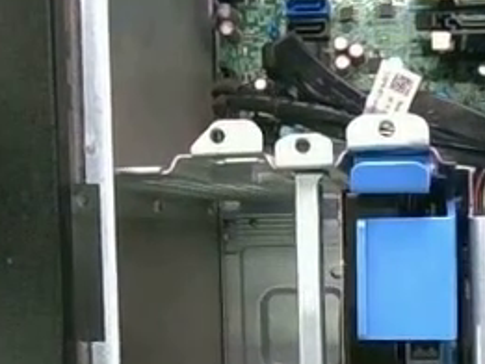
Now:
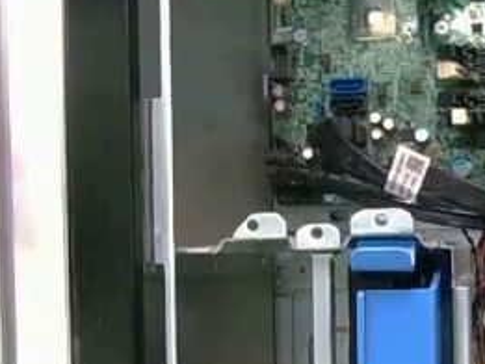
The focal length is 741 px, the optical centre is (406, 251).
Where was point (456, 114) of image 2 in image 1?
[436, 38]
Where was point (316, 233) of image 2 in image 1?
[302, 145]
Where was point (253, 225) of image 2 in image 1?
[218, 136]
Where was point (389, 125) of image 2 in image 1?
[356, 52]
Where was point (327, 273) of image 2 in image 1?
[315, 199]
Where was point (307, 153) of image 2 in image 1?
[260, 83]
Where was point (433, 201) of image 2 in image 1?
hidden
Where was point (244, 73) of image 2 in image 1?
out of view
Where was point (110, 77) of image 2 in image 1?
out of view
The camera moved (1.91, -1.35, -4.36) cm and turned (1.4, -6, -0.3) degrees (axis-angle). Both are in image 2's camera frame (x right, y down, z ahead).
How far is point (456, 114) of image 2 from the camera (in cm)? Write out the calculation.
Match in image 1: (436, 38)
Lens distortion: small
With the camera's turn undone = (436, 38) rotated by (-1.4, 6, 0.3) degrees = (515, 56)
Disparity in x = 515 − 456 = 59 px
Pixels from centre = 515 − 406 = 109 px
Depth = (focal length × move right − pixels from centre × move ahead) / disparity = (741 × 1.91 − 109 × (-4.36)) / 59 = (1415.31 − (-475.24)) / 59 = 1890.55 / 59 = 32.0 cm
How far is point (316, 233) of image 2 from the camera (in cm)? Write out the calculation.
Match in image 1: (302, 145)
Lens distortion: small
With the camera's turn undone = (302, 145) rotated by (-1.4, 6, 0.3) degrees = (381, 164)
Disparity in y = 164 − 233 = -69 px
Pixels from centre = 164 − 251 = -87 px
Depth = (focal length × move down − pixels from centre × move ahead) / disparity = (741 × (-1.35) − (-87) × (-4.36)) / (-69) = (-1000.35 − 379.32) / (-69) = -1379.67 / (-69) = 20.0 cm
